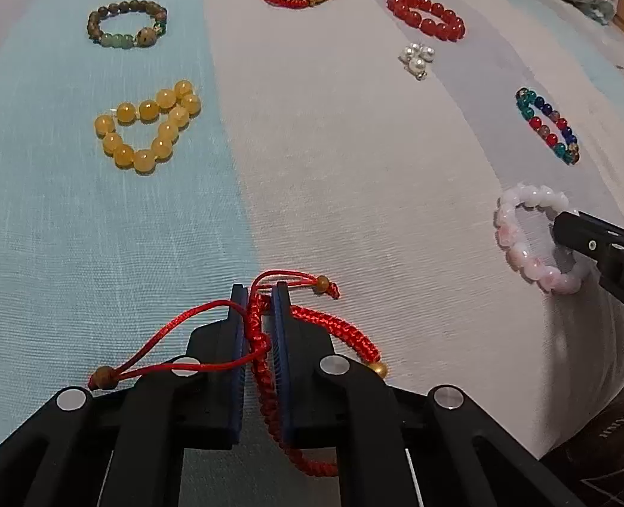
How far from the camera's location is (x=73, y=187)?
13.2cm

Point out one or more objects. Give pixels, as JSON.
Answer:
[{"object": "red braided cord bracelet", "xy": [350, 335]}]

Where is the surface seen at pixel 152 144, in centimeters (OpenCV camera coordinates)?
(-7.1, -4.8, 14.7)

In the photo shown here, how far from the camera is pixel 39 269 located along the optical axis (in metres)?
0.115

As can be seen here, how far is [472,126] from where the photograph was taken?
0.207 meters

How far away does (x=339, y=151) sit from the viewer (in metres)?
0.170

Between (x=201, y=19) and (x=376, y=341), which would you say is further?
(x=201, y=19)

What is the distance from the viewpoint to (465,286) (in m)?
0.156

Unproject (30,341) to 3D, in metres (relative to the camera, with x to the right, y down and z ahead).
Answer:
(-0.101, 0.036, 0.103)

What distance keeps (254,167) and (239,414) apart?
0.111 meters

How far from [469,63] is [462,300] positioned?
203 mm

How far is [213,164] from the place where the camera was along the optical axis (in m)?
0.152

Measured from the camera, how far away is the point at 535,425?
0.443 ft

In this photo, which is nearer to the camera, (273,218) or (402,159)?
(273,218)

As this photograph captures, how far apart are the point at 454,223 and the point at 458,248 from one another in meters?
0.013

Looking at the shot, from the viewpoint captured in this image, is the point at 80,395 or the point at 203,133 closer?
the point at 80,395

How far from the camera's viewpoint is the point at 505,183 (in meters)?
0.192

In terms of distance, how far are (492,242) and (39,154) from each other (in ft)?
0.741
